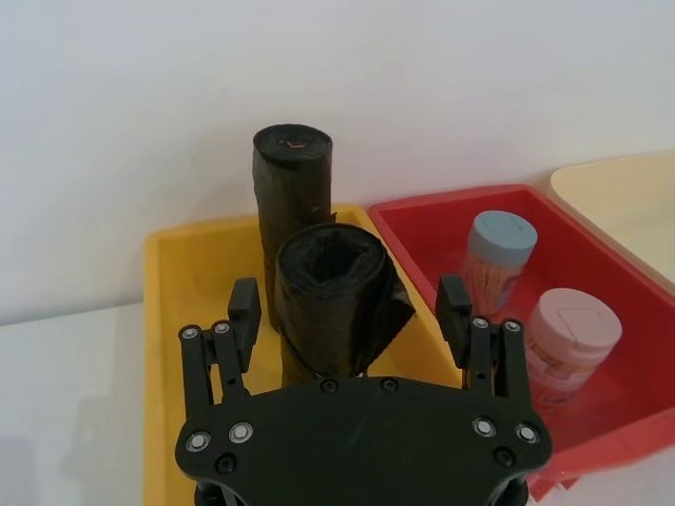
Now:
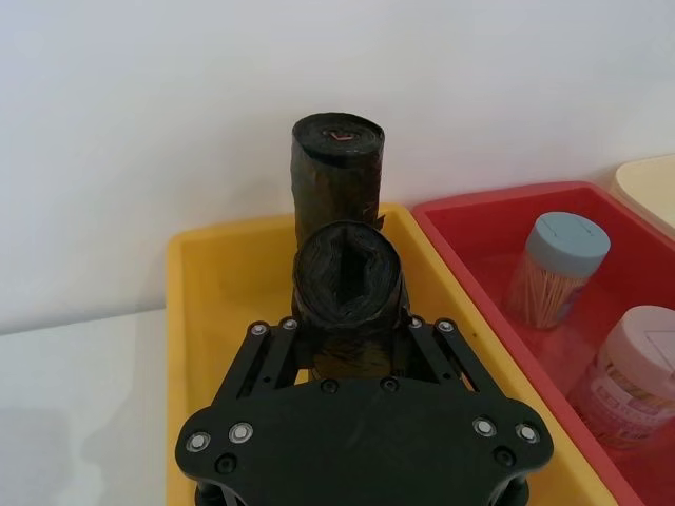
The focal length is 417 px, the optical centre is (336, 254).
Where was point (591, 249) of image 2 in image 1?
[521, 242]
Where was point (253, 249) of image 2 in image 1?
[223, 246]
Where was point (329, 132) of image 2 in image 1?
[285, 140]
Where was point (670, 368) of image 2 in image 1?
[573, 337]
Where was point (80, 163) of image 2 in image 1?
[62, 169]
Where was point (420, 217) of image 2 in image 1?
[375, 216]
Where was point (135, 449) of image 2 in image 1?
[115, 427]
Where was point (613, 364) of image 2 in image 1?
[533, 338]
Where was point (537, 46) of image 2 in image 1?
[471, 66]
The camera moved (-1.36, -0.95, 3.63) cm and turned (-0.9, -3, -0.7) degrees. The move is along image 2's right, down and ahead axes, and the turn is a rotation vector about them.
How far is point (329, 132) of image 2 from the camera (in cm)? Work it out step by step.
In image 1: (285, 140)
Lens distortion: small
Without the rotation = (285, 140) rotated by (0.9, 3, 0.7) degrees = (308, 133)
Disparity in x = 308 − 329 = -21 px
Pixels from centre = 308 − 336 = -28 px
Depth = (focal length × move right − pixels from centre × move ahead) ÷ disparity = (417 × (-1.36) − (-28) × 3.63) ÷ (-21) = (-567.12 − (-101.64)) ÷ (-21) = -465.48 ÷ (-21) = 22.2 cm
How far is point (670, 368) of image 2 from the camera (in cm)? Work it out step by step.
In image 1: (573, 337)
Lens distortion: small
Without the rotation = (573, 337) rotated by (0.9, 3, 0.7) degrees = (601, 336)
Disparity in x = 601 − 670 = -69 px
Pixels from centre = 601 − 336 = 265 px
Depth = (focal length × move right − pixels from centre × move ahead) ÷ disparity = (417 × (-1.36) − 265 × 3.63) ÷ (-69) = (-567.12 − 961.95) ÷ (-69) = -1529.07 ÷ (-69) = 22.2 cm
